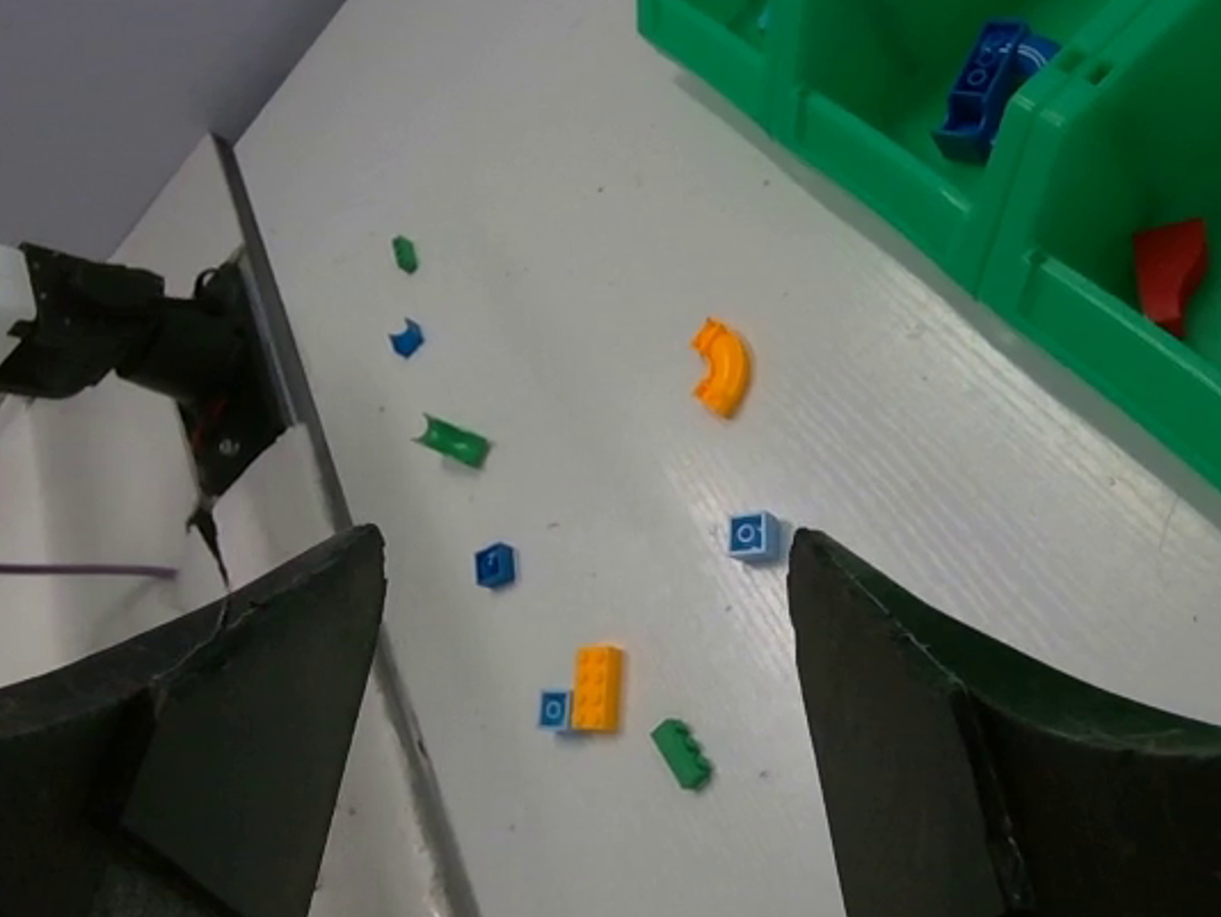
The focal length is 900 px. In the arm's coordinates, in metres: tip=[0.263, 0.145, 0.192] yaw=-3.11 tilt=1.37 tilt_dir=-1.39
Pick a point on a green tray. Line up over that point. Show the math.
Green tray: at (1194, 115)
Going straight down, the gripper lands at: (943, 698)
Gap right in the image ≈ 0.110 m
Gap up in the image ≈ 0.144 m
Image right, in the arm's axes = (cos(yaw), sin(yaw)) = (cos(-3.11), sin(-3.11)) = (-1.000, -0.032)
Image up, in the arm's axes = (-sin(yaw), cos(yaw)) = (0.032, -1.000)
Move = gap right · image right + gap up · image up = 0.110 · (-1.000, -0.032) + 0.144 · (0.032, -1.000) = (-0.105, -0.148) m
New position = tip + move = (0.263, 0.145) + (-0.105, -0.148) = (0.158, -0.003) m
Distance to move = √((-0.105)² + (-0.148)²) = 0.181 m
Lined up before moving (within 0.02 m)? 0.181 ≥ 0.02, so no
